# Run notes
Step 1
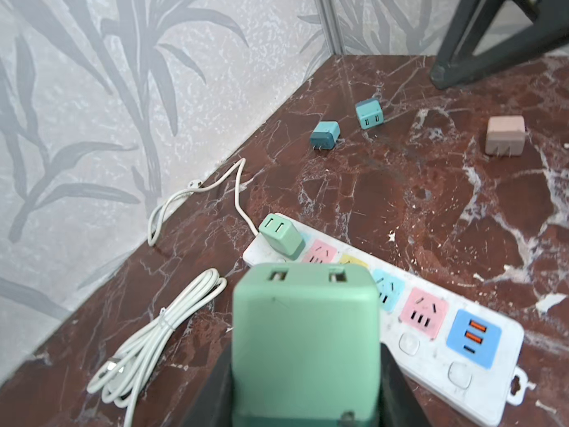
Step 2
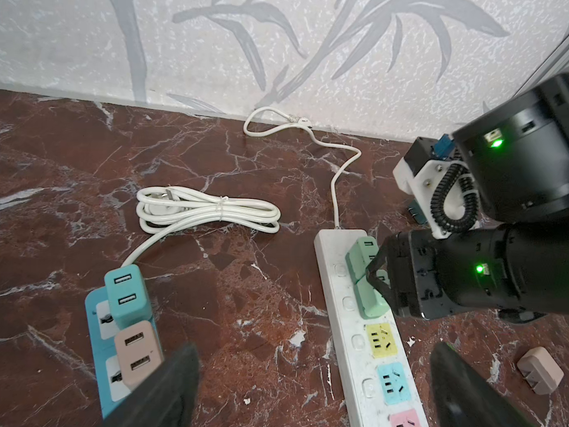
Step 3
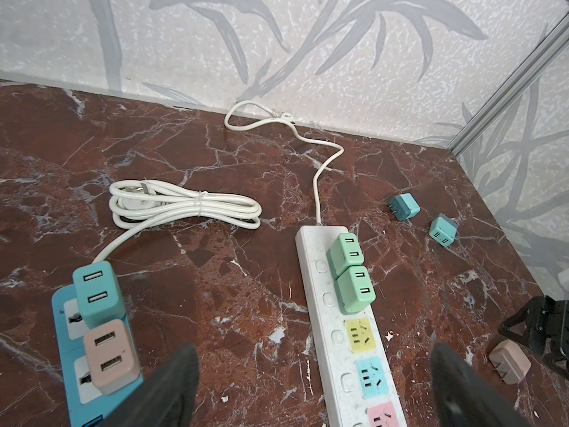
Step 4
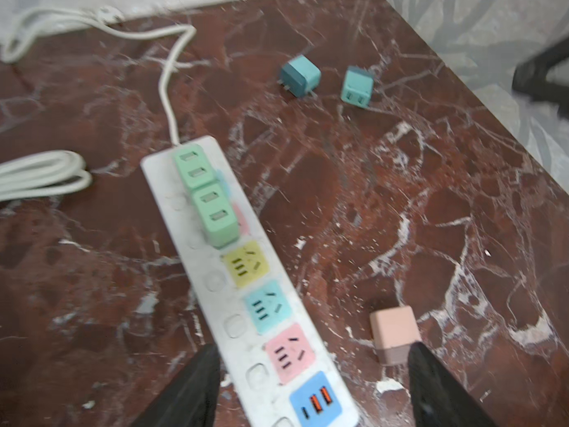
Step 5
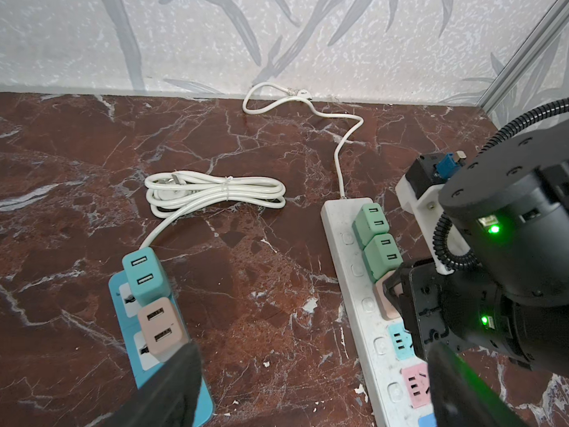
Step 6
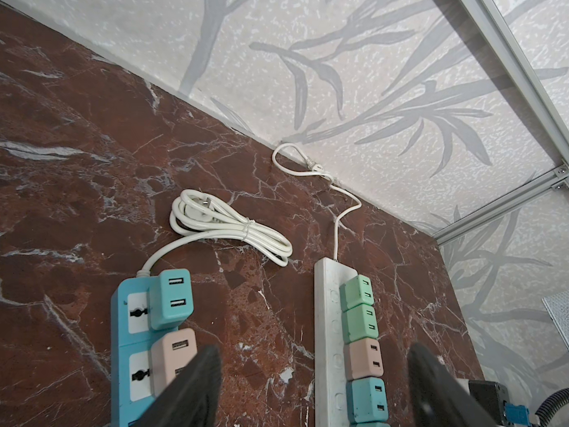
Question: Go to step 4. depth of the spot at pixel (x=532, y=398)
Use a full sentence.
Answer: The spot at pixel (x=532, y=398) appears at a camera distance of 276mm.

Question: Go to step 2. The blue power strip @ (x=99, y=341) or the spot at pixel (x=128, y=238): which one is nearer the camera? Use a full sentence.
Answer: Between the blue power strip @ (x=99, y=341) and the spot at pixel (x=128, y=238), the one closer to the camera is the blue power strip @ (x=99, y=341).

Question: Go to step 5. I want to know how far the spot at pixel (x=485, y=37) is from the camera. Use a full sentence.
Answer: In camera coordinates, the spot at pixel (x=485, y=37) has a depth of 546mm.

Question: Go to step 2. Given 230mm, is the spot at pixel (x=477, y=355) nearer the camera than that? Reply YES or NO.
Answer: NO

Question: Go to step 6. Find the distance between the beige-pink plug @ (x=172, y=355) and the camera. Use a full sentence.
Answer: The estimated depth of the beige-pink plug @ (x=172, y=355) from the camera is 237mm.

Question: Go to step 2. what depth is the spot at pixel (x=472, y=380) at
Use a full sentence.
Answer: The spot at pixel (x=472, y=380) appears at a camera distance of 70mm.

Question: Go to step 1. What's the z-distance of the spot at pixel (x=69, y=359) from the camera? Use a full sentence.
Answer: In camera coordinates, the spot at pixel (x=69, y=359) has a depth of 453mm.

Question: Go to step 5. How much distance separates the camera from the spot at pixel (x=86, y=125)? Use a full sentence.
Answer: The spot at pixel (x=86, y=125) sits 444mm from the camera.

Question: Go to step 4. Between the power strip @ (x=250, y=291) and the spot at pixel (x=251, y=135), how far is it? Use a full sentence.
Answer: distance from the spot at pixel (x=251, y=135) to the power strip @ (x=250, y=291) is roughly 193mm

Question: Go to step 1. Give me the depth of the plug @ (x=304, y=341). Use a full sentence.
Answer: Relative to the camera, the plug @ (x=304, y=341) sits at a depth of 76mm.

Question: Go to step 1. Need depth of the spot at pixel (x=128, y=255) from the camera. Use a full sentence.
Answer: Seen from the camera, the spot at pixel (x=128, y=255) lies at a depth of 577mm.

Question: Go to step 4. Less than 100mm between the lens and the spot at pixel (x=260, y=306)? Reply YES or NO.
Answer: NO

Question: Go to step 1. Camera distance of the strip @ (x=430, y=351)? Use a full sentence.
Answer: The distance between the camera and the strip @ (x=430, y=351) comes out to 230mm.

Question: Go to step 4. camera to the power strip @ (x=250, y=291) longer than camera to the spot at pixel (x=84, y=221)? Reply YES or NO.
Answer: NO

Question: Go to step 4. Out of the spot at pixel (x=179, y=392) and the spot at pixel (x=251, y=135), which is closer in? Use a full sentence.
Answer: Out of the spot at pixel (x=179, y=392) and the spot at pixel (x=251, y=135), closest to the camera is the spot at pixel (x=179, y=392).

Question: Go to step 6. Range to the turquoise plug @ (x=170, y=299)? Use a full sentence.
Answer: Along the camera's viewing axis, the turquoise plug @ (x=170, y=299) is 254mm out.

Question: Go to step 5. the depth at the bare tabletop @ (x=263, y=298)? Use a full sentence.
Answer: The z-distance from the camera to the bare tabletop @ (x=263, y=298) is 349mm.

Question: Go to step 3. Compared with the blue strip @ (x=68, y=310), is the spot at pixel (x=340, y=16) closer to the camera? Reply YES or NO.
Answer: NO

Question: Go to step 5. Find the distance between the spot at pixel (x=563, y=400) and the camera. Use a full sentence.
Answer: The spot at pixel (x=563, y=400) lies at roughly 330mm from the camera.

